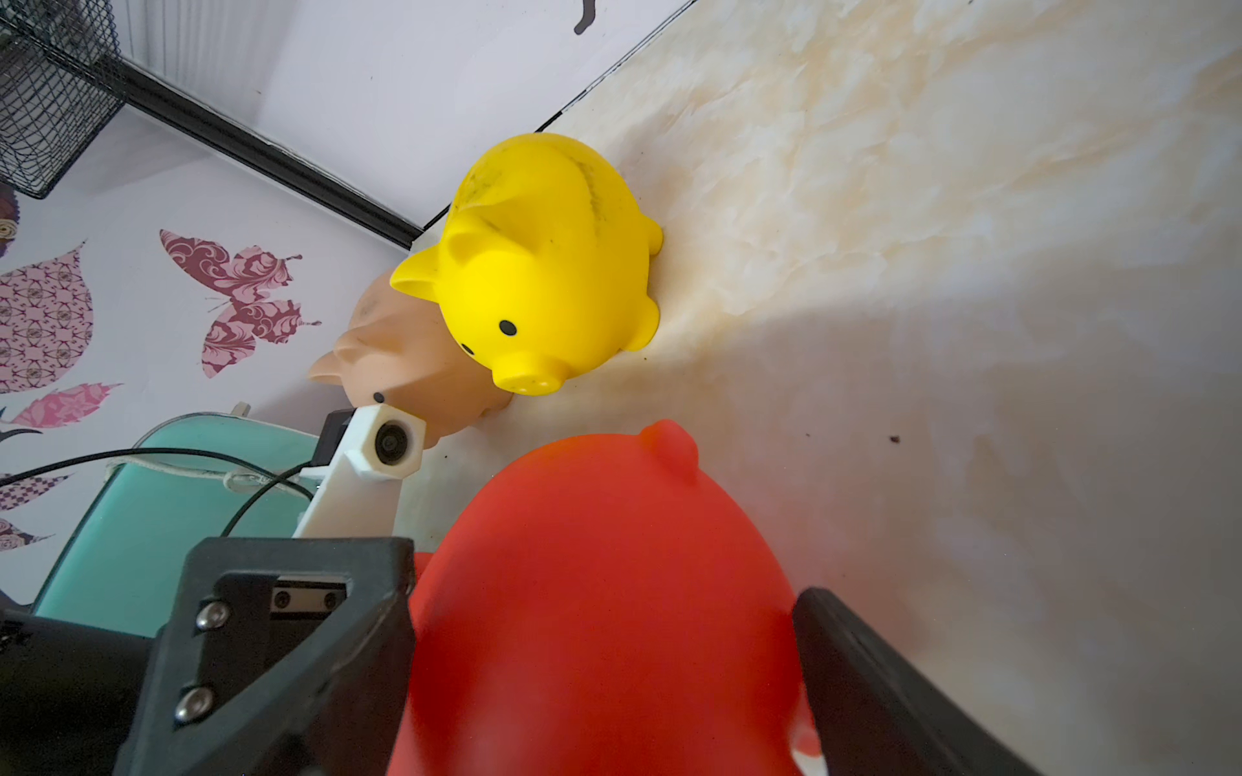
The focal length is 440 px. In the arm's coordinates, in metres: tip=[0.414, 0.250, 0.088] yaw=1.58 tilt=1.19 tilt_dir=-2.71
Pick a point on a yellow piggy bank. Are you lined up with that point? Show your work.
Yellow piggy bank: pixel (544, 269)
Spot straight below the gripper: (608, 621)
Error right in the image ≈ -0.034 m
Error up in the image ≈ 0.119 m
Image right, in the arm's axes = (cos(yaw), sin(yaw)) = (cos(1.58), sin(1.58)) = (-0.009, 1.000)
Image up, in the arm's axes = (-sin(yaw), cos(yaw)) = (-1.000, -0.009)
Move = error right × image right + error up × image up = -0.034 × (-0.009, 1.000) + 0.119 × (-1.000, -0.009) = (-0.119, -0.035) m
Goal = tip + move = (0.414, 0.250) + (-0.119, -0.035) = (0.295, 0.215) m
Length of the move = √((-0.119)² + (-0.035)²) = 0.124 m
Lined up (within 0.02 m)? 0.124 ≥ 0.02, so no
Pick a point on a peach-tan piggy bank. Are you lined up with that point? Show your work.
Peach-tan piggy bank: pixel (403, 363)
Spot straight below the gripper: (608, 621)
Error right in the image ≈ -0.162 m
Error up in the image ≈ 0.130 m
Image right, in the arm's axes = (cos(yaw), sin(yaw)) = (cos(1.58), sin(1.58)) = (-0.009, 1.000)
Image up, in the arm's axes = (-sin(yaw), cos(yaw)) = (-1.000, -0.009)
Move = error right × image right + error up × image up = -0.162 × (-0.009, 1.000) + 0.130 × (-1.000, -0.009) = (-0.129, -0.163) m
Goal = tip + move = (0.414, 0.250) + (-0.129, -0.163) = (0.285, 0.087) m
Length of the move = √((-0.129)² + (-0.163)²) = 0.208 m
Lined up (within 0.02 m)? 0.208 ≥ 0.02, so no
